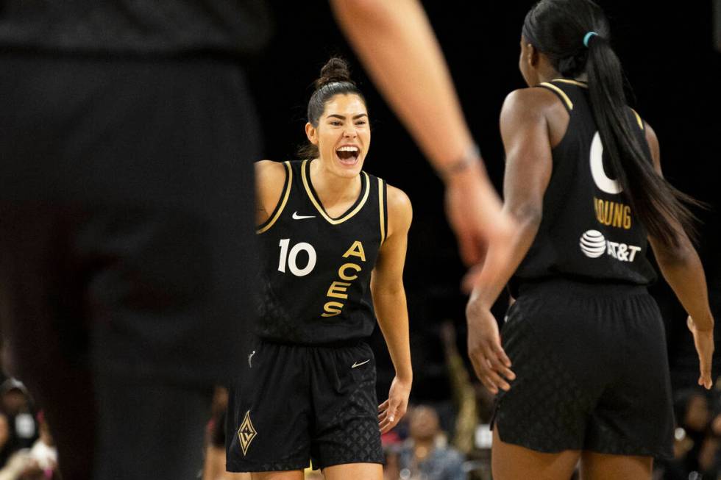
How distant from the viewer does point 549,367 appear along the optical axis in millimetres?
6980

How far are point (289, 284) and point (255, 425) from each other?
573mm

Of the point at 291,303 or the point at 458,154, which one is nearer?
the point at 458,154

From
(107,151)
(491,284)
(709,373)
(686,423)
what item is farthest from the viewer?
(686,423)

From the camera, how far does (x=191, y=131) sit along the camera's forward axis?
9.54 ft

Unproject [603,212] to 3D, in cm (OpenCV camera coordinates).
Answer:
(80, -9, 711)

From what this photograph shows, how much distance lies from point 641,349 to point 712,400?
13.1 metres

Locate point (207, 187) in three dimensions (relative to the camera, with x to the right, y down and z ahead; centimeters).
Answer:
(-21, -7, 289)

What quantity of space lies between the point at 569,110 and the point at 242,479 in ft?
16.5

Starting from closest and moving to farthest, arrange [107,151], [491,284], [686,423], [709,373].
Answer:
[107,151]
[491,284]
[709,373]
[686,423]

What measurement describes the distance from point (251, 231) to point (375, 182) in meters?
6.16

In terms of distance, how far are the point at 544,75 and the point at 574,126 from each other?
59 centimetres

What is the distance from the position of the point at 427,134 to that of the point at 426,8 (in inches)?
916

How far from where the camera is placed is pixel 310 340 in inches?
331

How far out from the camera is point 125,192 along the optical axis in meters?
2.83

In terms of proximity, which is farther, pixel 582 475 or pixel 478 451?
pixel 478 451

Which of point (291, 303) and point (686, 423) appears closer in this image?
point (291, 303)

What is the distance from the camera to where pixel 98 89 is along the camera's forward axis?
2.85 metres

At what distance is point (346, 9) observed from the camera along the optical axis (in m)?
3.05

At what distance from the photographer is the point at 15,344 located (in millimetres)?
3035

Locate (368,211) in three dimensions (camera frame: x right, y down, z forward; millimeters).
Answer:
(35, -119, 8898)

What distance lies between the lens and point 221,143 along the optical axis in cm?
295

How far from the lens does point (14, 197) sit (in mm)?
2869
